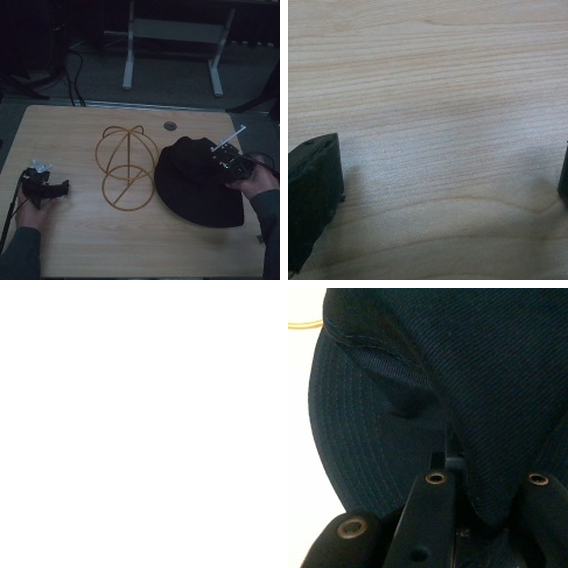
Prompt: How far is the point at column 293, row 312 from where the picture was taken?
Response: Its depth is about 25.0 cm.

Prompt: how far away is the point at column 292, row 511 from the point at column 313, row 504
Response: ~2.1 cm

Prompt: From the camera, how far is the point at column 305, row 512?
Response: The camera is 25.0 cm from the point at column 305, row 512.

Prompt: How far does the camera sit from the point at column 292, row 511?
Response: About 25.1 cm.

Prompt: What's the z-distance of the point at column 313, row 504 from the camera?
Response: I'd say 25.0 cm.

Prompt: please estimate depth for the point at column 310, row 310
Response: I'd say 24.9 cm.

